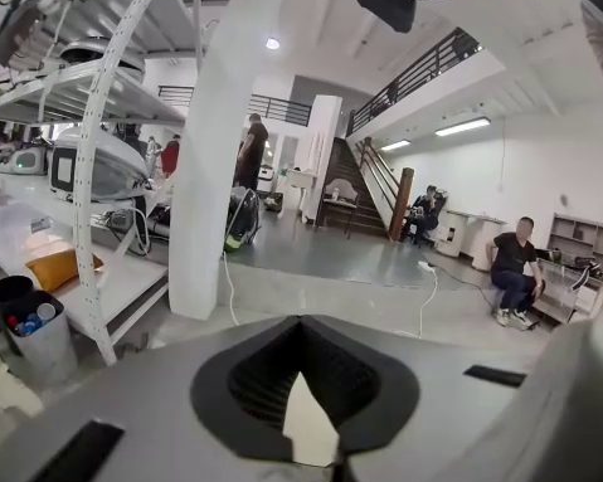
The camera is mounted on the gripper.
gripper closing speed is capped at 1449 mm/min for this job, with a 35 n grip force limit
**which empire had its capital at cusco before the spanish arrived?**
the inca empire had its capital at cusco.

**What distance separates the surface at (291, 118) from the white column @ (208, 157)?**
around 5.7 metres

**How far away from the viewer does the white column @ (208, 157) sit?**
around 0.7 metres

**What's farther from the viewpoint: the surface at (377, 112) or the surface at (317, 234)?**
the surface at (377, 112)

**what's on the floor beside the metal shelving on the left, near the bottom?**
a bin with some rubbish in it is on the floor next to the shelving.

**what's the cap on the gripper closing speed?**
it's capped at 1449 mm/min.

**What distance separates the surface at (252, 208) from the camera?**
around 1.1 metres

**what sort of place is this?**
an indoor workshop-like space

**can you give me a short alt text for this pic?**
a wide-angle view past a dark gripper into a white two-level room with a few people, shelves and a staircase.

